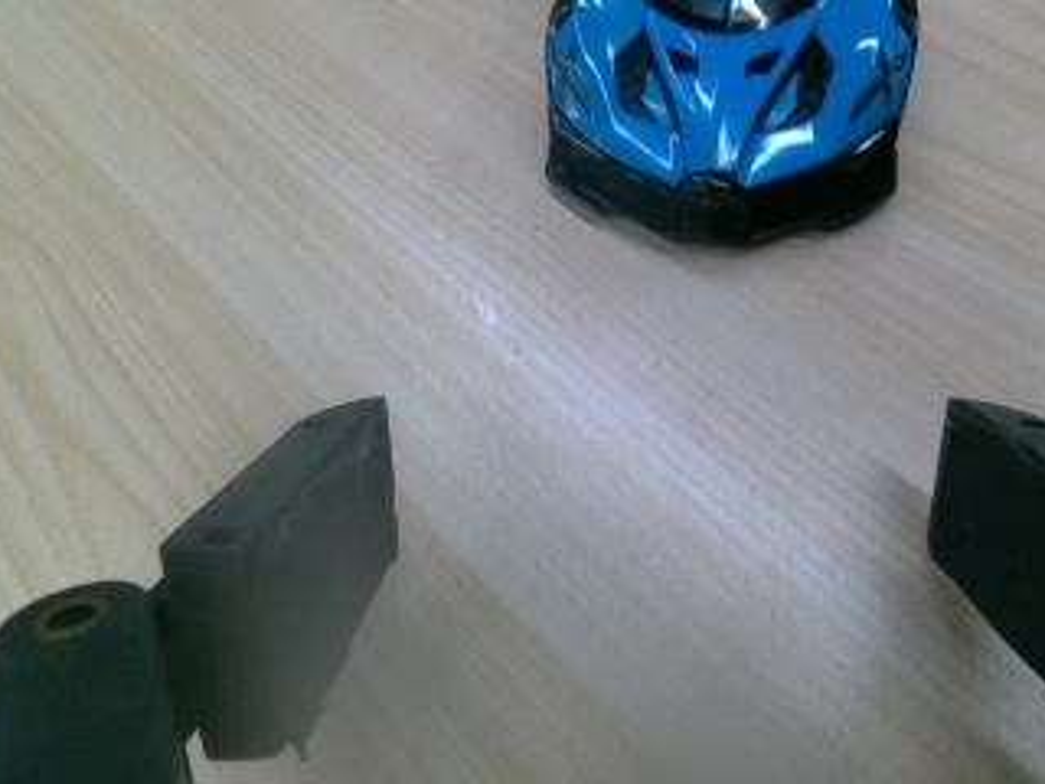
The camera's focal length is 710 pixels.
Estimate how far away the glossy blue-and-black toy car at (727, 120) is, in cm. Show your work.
Physical size ≈ 6.2 cm
Edge pixels: (550, 120), (899, 120)
Size in pixels = 899 − 550 = 349 px
Distance = focal length × physical size ÷ size in pixels = 710 × 6.2 ÷ 349 = 12.6 cm
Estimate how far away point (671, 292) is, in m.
0.13
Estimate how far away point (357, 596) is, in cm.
8.3
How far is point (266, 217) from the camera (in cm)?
15.1
